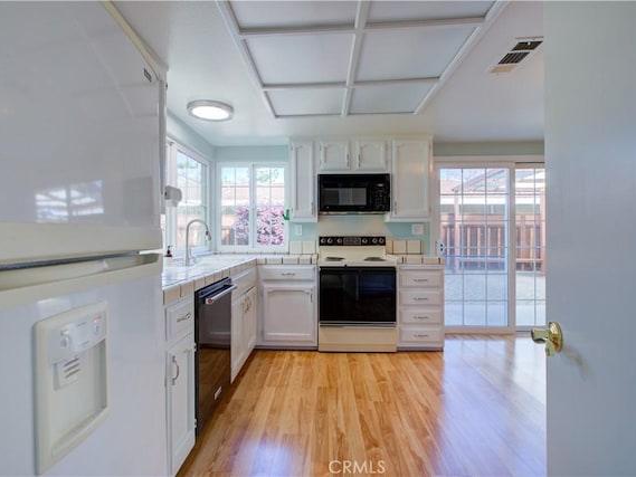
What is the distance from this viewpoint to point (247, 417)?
1.80 m

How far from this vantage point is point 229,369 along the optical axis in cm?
201

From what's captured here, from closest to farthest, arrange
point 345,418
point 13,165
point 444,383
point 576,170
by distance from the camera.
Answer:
1. point 13,165
2. point 576,170
3. point 345,418
4. point 444,383

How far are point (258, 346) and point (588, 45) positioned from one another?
2943 mm

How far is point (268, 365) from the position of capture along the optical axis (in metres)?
2.54

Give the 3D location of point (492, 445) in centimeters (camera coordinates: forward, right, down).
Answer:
(164, 93, 112)

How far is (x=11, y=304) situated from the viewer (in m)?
0.35

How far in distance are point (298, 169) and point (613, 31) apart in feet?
9.16

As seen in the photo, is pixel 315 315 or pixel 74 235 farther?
pixel 315 315

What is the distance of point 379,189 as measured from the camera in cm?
315

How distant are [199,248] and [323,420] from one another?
6.77 feet

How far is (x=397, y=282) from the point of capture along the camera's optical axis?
9.57 feet

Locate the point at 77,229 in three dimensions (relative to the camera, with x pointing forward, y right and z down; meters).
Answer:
(0.45, -0.39, -0.01)

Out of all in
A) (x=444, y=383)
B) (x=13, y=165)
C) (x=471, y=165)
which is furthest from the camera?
(x=471, y=165)

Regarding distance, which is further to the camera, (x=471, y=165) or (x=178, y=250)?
(x=471, y=165)

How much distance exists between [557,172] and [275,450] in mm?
1695

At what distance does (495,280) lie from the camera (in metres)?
3.51

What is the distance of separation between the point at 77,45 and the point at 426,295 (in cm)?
301

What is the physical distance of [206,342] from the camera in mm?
1609

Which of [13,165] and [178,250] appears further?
[178,250]

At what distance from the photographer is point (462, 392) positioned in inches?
85.3

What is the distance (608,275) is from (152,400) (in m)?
1.01

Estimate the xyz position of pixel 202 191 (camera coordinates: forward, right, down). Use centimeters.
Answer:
(326, -131, -53)
